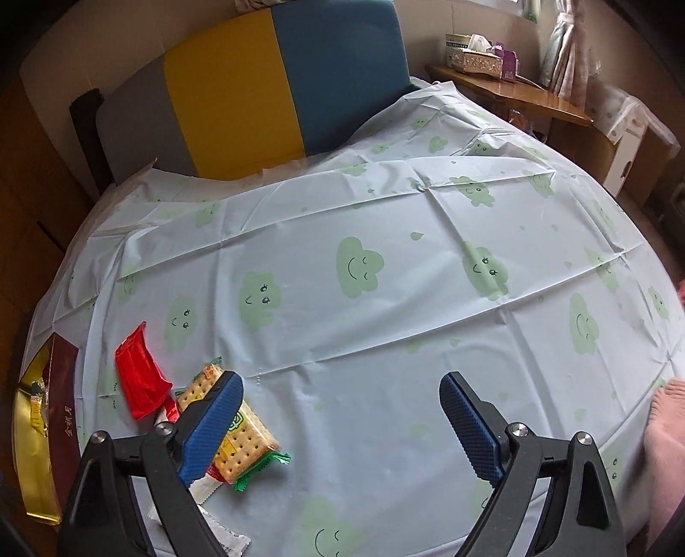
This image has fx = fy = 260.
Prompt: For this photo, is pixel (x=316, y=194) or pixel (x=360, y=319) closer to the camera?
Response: Pixel (x=360, y=319) is the nearer one.

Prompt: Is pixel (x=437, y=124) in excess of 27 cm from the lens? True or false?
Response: True

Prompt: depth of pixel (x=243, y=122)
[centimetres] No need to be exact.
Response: The depth is 63 cm.

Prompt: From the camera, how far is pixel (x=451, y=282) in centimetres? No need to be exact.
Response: It's 22 cm away.

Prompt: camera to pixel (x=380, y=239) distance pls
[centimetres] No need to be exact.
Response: Roughly 26 cm from the viewpoint.

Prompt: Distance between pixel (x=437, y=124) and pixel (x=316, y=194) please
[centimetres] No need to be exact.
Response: I'd say 42 cm.

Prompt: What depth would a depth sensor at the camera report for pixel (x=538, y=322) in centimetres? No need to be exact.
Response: 19 cm or so.

